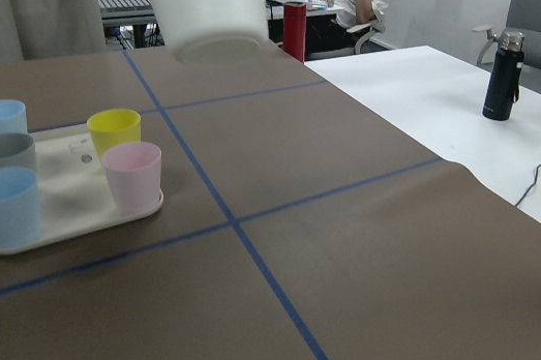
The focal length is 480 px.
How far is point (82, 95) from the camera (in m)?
1.007
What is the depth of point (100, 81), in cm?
108.5
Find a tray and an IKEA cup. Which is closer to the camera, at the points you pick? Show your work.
Tray: at (79, 206), depth ≈ 68.0 cm
IKEA cup: at (17, 187), depth ≈ 60.9 cm
Compare the depths: 60.9 < 68.0
Closer: IKEA cup
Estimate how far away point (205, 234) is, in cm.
64.4
